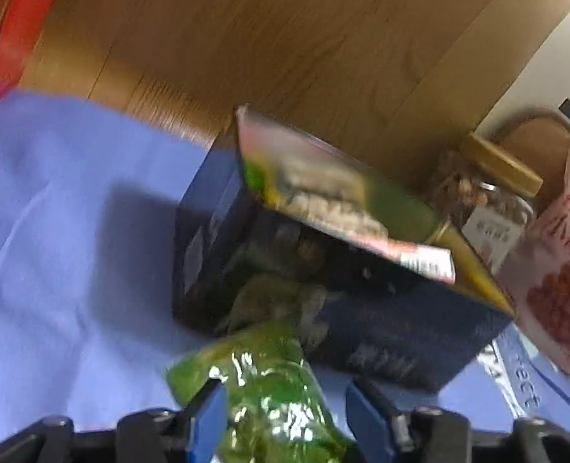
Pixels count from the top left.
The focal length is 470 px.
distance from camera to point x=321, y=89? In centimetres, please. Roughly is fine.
Approx. 41 cm

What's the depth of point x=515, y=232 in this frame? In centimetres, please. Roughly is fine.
Approx. 41 cm

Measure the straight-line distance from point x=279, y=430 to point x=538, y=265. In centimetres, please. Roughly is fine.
Approx. 41 cm

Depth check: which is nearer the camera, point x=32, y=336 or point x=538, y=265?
Point x=32, y=336

